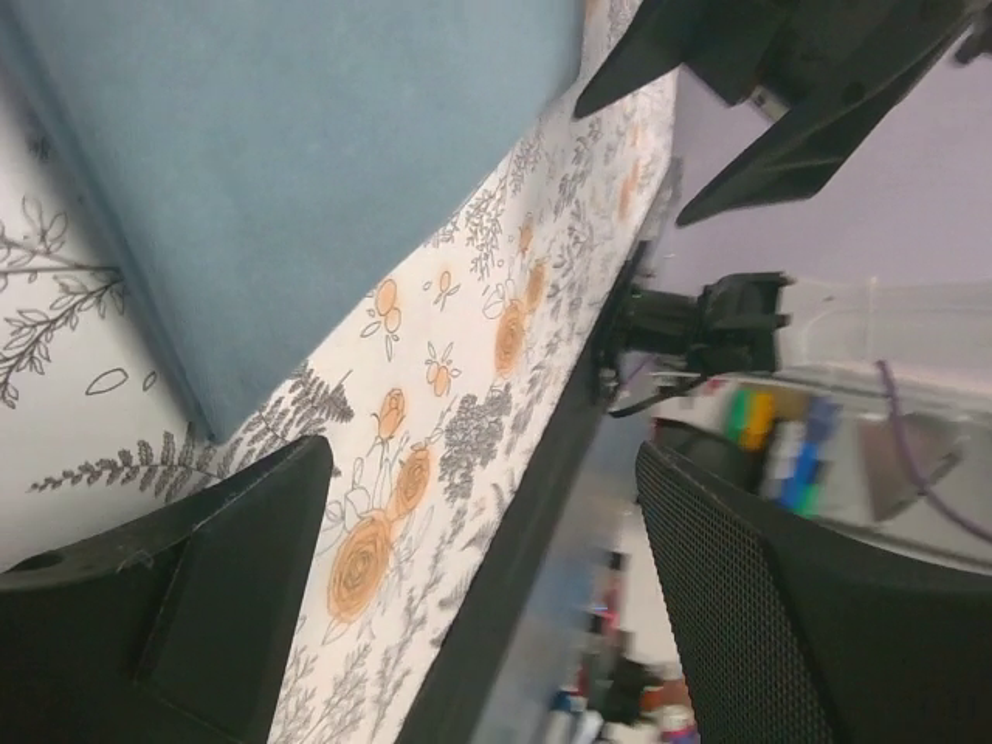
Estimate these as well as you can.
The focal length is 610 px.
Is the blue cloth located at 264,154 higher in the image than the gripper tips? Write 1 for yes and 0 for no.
1
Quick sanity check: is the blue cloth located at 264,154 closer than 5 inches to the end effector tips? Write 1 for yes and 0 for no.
1
